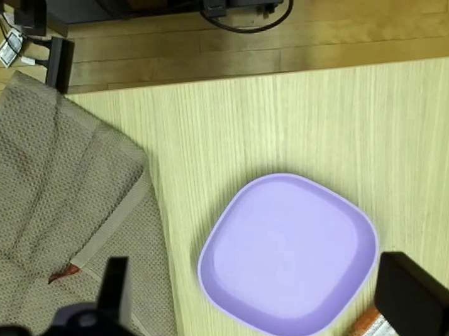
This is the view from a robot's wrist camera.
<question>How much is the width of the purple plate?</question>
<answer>0.182m</answer>
